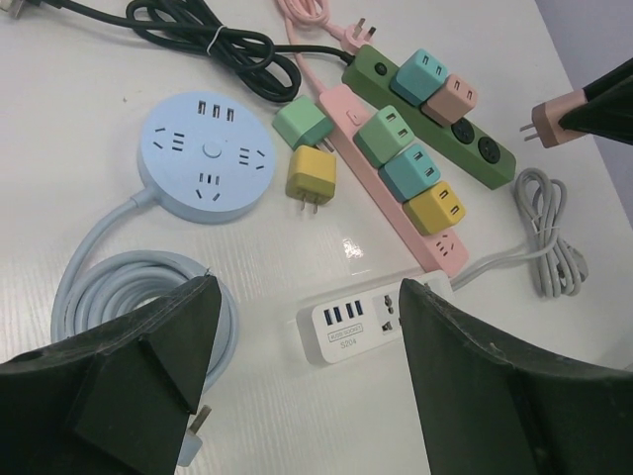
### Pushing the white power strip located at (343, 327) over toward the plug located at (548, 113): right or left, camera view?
Right.

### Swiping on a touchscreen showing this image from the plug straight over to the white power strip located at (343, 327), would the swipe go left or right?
Left.

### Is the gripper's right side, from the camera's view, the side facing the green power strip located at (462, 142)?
Yes.

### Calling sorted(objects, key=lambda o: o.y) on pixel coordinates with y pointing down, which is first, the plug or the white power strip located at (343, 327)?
The plug.

